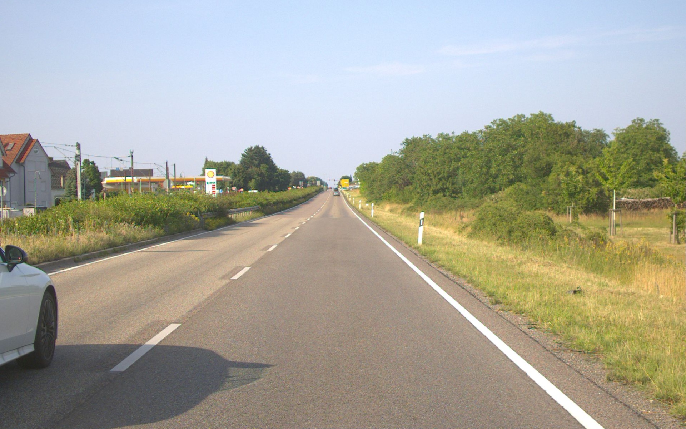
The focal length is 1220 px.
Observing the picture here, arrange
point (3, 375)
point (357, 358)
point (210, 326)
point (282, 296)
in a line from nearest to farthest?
1. point (3, 375)
2. point (357, 358)
3. point (210, 326)
4. point (282, 296)

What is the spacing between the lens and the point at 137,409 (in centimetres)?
886

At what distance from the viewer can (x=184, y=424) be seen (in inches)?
327

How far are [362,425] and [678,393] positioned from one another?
2791 millimetres

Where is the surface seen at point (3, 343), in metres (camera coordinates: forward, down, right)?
(9.05, 0.98, -2.50)

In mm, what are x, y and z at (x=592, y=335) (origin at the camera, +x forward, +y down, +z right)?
(13454, 1367, 2771)

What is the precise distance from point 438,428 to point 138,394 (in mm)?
2605

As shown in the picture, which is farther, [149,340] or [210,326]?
[210,326]

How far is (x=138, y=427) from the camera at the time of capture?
26.8 ft

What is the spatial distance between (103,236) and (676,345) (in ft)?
71.5

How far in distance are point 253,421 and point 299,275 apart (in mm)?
15584

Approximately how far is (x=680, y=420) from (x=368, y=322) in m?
6.62

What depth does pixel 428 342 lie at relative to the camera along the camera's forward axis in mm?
13019

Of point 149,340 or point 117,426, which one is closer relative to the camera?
point 117,426

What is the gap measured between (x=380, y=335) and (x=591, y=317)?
3.63 meters

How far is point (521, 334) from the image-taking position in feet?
45.7

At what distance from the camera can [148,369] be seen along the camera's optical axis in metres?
10.9

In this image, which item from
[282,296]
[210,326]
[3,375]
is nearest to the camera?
[3,375]

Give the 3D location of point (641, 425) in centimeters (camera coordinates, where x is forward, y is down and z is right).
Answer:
(833, 145, 205)

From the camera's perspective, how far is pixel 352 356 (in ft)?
38.9

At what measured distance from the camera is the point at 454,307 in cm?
1706

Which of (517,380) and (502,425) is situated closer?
(502,425)

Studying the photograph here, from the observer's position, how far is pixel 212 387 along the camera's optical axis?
9906 mm
